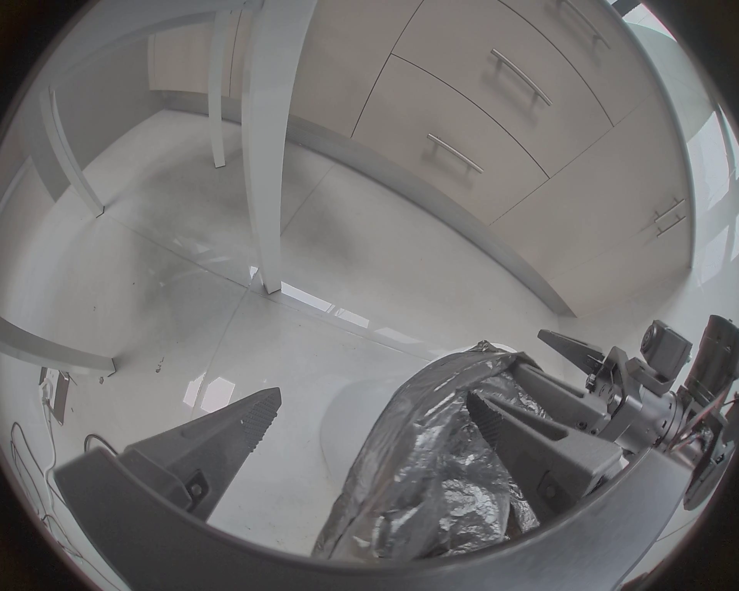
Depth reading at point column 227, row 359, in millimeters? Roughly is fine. ~259 mm
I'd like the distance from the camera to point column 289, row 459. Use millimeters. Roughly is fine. ~240 mm
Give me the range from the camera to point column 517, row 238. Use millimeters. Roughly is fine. ~512 mm
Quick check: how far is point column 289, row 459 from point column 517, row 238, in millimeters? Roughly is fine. ~772 mm
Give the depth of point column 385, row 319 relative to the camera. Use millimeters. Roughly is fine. ~399 mm
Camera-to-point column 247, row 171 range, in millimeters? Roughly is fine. ~125 mm
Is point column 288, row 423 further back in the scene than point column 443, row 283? no
